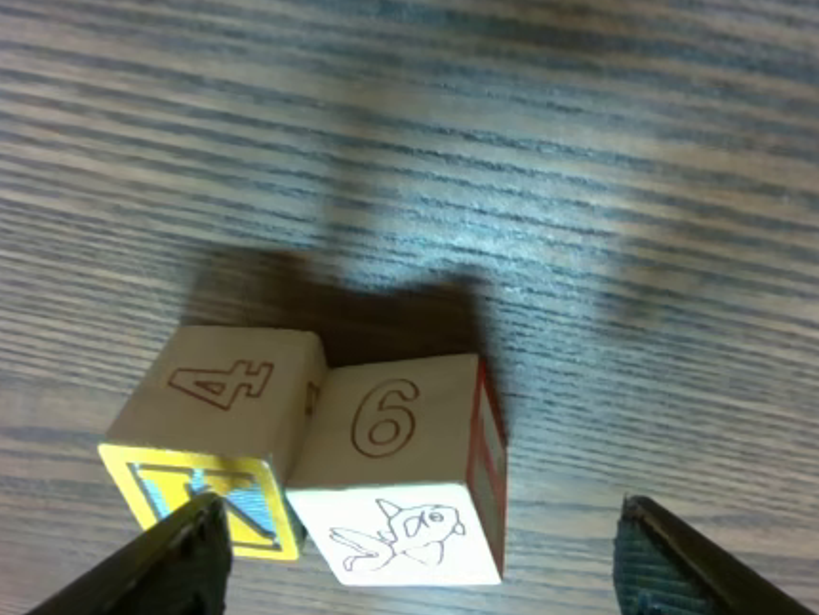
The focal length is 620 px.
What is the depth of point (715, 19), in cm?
7.6
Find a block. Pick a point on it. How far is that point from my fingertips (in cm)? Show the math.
Where the fingertips would meet: at (417, 529), depth ≈ 9.5 cm
Block: at (206, 435), depth ≈ 9.8 cm
Ahead = object depth − fingertip depth = 9.8 − 9.5 = 0.3 cm
Right of the fingertips ≈ -3.4 cm
Down from the fingertips ≈ -1.4 cm
Distance = √(ahead² + right² + down²) = √(0.3² + (-3.4)² + (-1.4)²) = 3.7 cm
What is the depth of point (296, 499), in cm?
9.9
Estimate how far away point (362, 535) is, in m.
0.10
